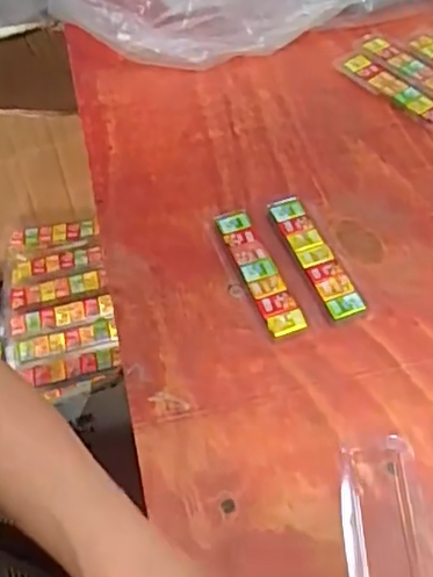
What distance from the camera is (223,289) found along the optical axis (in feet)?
1.61

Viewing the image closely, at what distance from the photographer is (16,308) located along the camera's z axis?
2.601 feet

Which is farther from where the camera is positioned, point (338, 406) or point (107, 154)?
point (107, 154)

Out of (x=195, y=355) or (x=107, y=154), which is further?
(x=107, y=154)

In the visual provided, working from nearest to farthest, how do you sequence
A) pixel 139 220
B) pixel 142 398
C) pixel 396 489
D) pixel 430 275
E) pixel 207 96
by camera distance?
pixel 396 489 < pixel 142 398 < pixel 430 275 < pixel 139 220 < pixel 207 96

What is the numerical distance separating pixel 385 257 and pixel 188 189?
0.17 meters

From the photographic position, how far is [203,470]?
16.05 inches

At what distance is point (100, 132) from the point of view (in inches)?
23.76

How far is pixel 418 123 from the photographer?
59.5 centimetres

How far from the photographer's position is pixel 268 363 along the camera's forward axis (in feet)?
1.48

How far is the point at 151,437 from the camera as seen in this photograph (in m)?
0.42

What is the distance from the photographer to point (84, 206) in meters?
0.85

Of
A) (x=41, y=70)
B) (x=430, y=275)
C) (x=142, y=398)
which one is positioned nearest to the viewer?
(x=142, y=398)

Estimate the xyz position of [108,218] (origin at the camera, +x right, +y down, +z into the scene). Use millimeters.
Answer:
(-89, -58, 553)

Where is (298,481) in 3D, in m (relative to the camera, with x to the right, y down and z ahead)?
(0.050, 0.116, 0.399)

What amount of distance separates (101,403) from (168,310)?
0.11 m

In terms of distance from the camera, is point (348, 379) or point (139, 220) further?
point (139, 220)

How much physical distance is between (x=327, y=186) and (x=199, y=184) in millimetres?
110

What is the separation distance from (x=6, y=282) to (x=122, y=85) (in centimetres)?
30.8

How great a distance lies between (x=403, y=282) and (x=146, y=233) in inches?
8.09

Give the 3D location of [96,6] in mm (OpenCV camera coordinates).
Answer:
(-118, -278, 657)

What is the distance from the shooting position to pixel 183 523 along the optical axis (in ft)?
1.27

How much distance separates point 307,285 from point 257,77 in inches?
9.71
